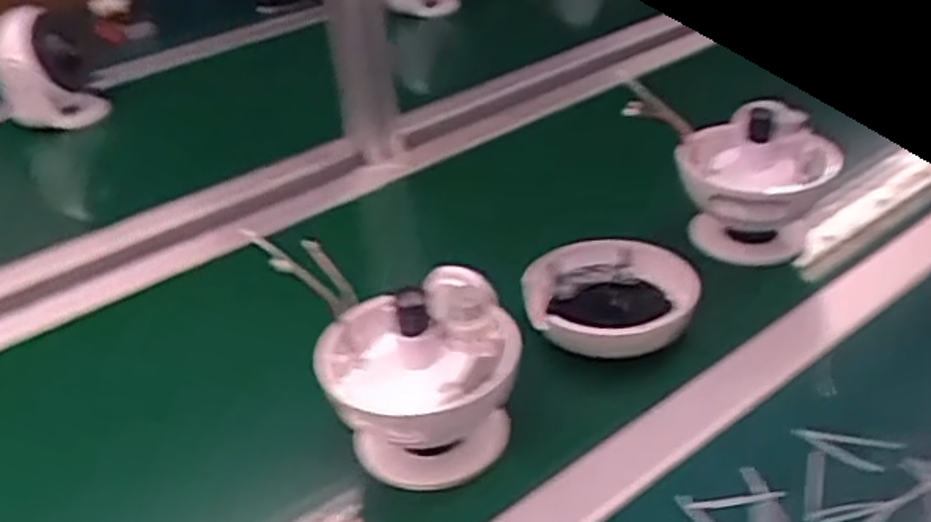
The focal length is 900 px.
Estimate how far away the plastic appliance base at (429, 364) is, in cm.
56.1
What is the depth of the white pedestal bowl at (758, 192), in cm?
77.1
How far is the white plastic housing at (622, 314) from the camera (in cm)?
67.0
